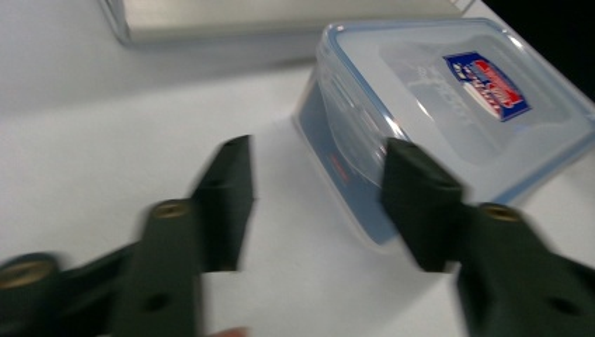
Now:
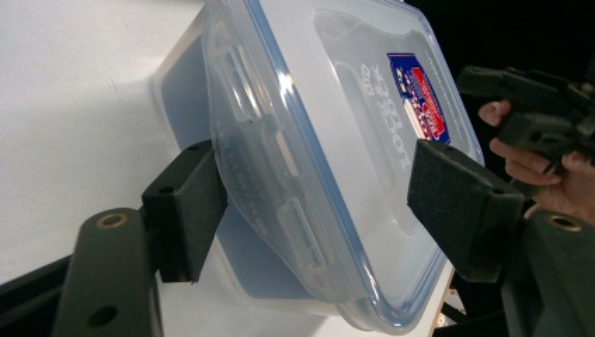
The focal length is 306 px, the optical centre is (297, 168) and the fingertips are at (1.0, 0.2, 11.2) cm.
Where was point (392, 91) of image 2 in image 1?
[449, 79]
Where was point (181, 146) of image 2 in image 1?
[313, 146]
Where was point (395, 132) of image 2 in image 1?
[454, 104]
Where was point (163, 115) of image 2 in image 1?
[301, 132]
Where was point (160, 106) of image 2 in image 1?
[299, 126]
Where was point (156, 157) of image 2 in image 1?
[300, 157]
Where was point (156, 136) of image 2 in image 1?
[298, 146]
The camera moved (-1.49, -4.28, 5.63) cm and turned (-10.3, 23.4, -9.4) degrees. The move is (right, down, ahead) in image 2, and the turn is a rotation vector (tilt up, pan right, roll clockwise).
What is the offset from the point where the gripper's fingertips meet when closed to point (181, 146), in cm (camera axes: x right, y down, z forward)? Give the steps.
Same point in image 1: (313, 146)
Lens distortion: small
Without the rotation = (313, 146) rotated by (10.3, -23.4, 9.4) degrees = (191, 78)
Parallax in y = 78 - 146 = -68 px
Pixels from centre = 78 - 168 = -90 px
Depth = (focal length * move down - pixels from centre * move ahead) / parallax = (306 * (-4.28) - (-90) * 5.63) / (-68) = (-1309.68 - (-506.7)) / (-68) = -802.98 / (-68) = 11.8 cm
Right of the camera = (x - centre x) * depth / focal length = (181 - 297) * 11.8 / 306 = -4.5 cm
Down from the camera = (y - centre y) * depth / focal length = (146 - 168) * 11.8 / 306 = -0.8 cm
From the fingertips = (right, down, depth) - fingertips = (-4.5, -0.8, 11.8) - (1.0, 0.2, 11.2) = (-5.5, -1.0, 0.6) cm
Would the fingertips close on that exact spot? no
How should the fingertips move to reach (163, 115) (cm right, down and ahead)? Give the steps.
Same point in image 1: (301, 132)
Lens distortion: small
Without the rotation = (301, 132) rotated by (10.3, -23.4, 9.4) degrees = (179, 59)
Parallax in y = 59 - 115 = -56 px
Pixels from centre = 59 - 168 = -109 px
Depth = (focal length * move down - pixels from centre * move ahead) / parallax = (306 * (-4.28) - (-109) * 5.63) / (-56) = (-1309.68 - (-613.67)) / (-56) = -696.01 / (-56) = 12.4 cm
Right of the camera = (x - centre x) * depth / focal length = (163 - 297) * 12.4 / 306 = -5.4 cm
Down from the camera = (y - centre y) * depth / focal length = (115 - 168) * 12.4 / 306 = -2.1 cm
From the fingertips = (right, down, depth) - fingertips = (-5.4, -2.1, 12.4) - (1.0, 0.2, 11.2) = (-6.4, -2.3, 1.2) cm
Would the fingertips close on that exact spot? no
